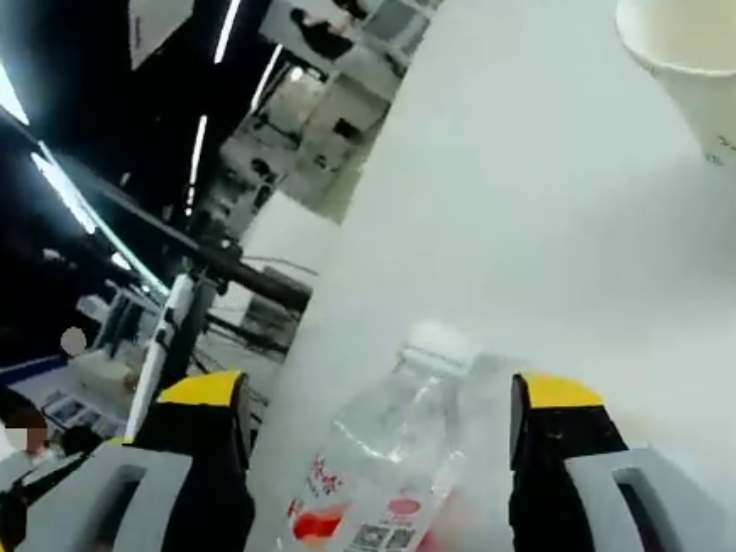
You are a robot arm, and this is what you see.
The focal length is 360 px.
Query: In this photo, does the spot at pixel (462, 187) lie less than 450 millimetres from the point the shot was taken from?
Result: Yes
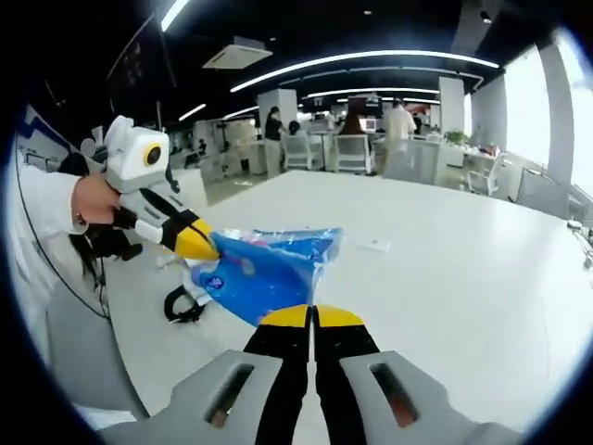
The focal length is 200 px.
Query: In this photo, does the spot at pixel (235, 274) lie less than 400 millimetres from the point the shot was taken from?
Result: Yes
